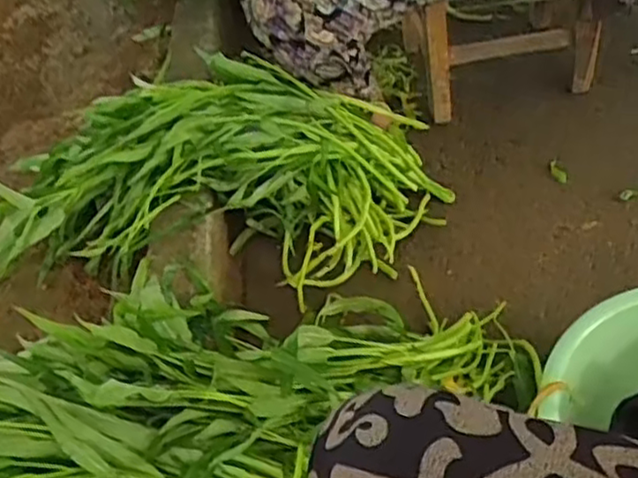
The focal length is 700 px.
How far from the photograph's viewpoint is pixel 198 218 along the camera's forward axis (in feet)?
3.42

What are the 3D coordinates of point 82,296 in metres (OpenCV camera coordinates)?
(-0.370, 0.091, 1.123)

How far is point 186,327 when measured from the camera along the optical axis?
2.662 ft

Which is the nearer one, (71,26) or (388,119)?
(388,119)

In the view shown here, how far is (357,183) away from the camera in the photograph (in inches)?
42.46

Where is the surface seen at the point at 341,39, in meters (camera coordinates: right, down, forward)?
(0.034, -0.289, 1.024)

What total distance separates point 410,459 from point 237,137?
77.9 cm

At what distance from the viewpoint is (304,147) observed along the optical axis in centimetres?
107.4

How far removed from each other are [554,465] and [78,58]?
1605mm

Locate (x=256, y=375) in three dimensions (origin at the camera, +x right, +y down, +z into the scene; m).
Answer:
(-0.068, 0.148, 0.766)

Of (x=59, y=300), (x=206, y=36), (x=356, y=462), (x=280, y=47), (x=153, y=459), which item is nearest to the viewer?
(x=356, y=462)

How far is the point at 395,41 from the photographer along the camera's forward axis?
165.8 cm

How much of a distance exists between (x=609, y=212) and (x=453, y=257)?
28.2cm

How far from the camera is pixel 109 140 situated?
3.512 feet

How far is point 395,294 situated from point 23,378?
54.4 cm

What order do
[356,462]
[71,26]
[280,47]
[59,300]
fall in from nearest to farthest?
[356,462] < [280,47] < [59,300] < [71,26]

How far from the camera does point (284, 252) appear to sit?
112.5 centimetres

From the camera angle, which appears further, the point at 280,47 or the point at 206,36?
the point at 206,36

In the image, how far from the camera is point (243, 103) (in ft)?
3.43

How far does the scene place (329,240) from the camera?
114.5 cm

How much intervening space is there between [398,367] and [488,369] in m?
0.13

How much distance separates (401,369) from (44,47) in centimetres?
134.8

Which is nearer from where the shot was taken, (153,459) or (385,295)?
(153,459)
